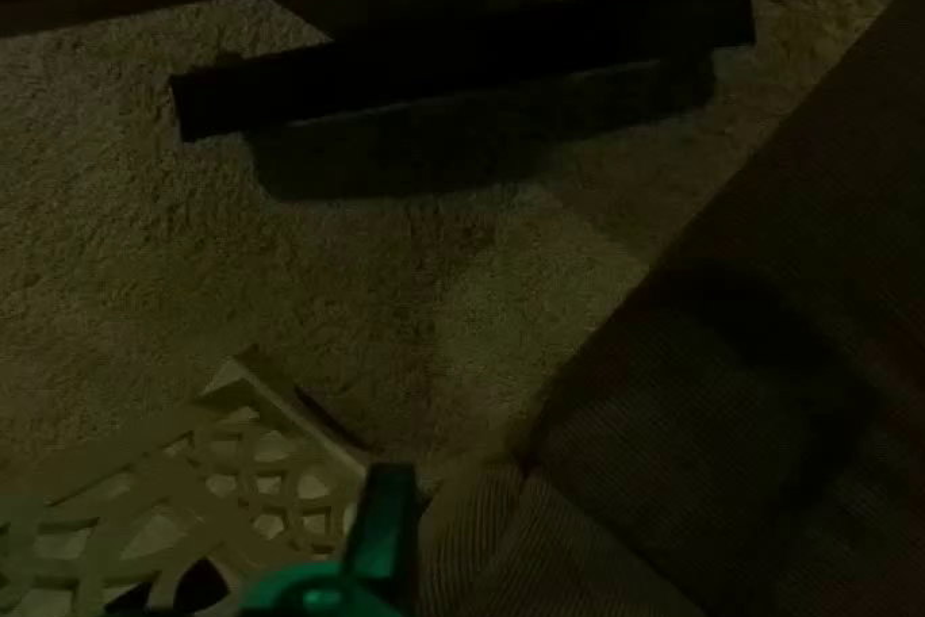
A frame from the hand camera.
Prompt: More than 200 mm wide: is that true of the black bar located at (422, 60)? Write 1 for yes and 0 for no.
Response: 0

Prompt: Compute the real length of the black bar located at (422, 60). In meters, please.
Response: approx. 0.61 m

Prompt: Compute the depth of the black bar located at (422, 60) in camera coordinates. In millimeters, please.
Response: approx. 1027 mm

